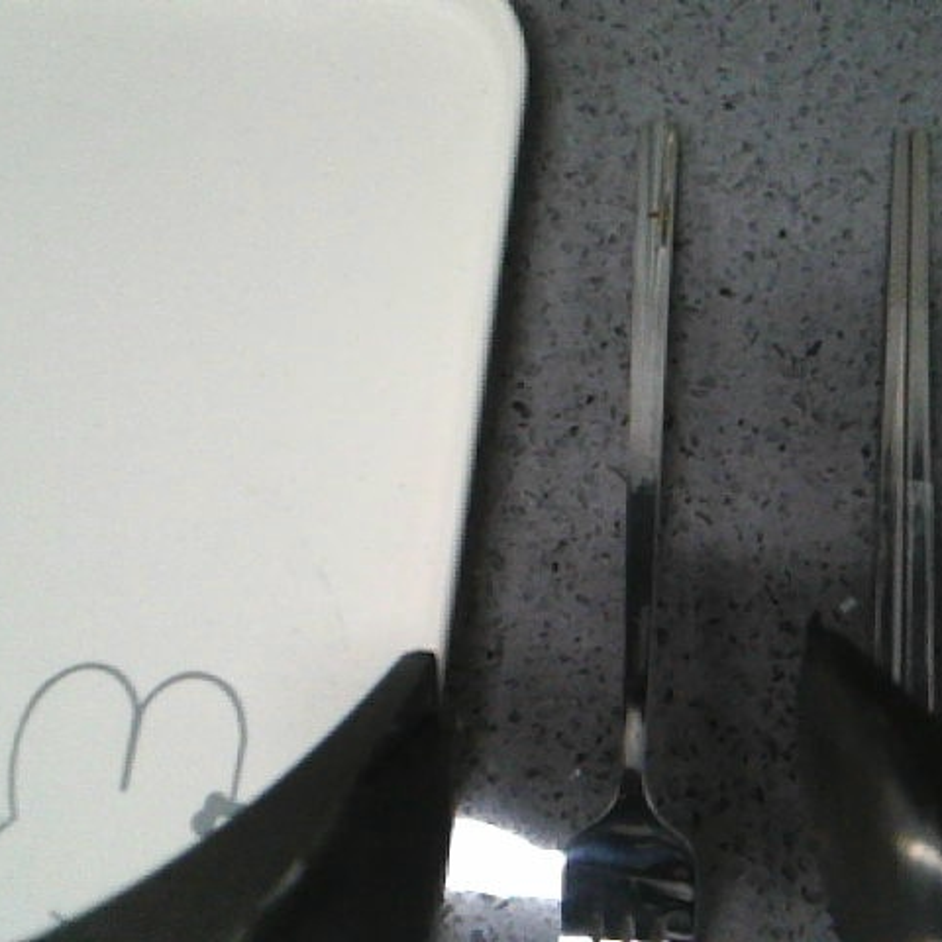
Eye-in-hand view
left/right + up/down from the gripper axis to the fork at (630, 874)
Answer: Right 0.1 centimetres and down 5.7 centimetres.
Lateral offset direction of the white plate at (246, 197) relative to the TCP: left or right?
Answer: Left.
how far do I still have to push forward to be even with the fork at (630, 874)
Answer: Around 3.4 centimetres.
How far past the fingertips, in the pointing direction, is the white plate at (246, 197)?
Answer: Around 12.0 centimetres.
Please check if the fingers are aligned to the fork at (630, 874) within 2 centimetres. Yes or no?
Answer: No.
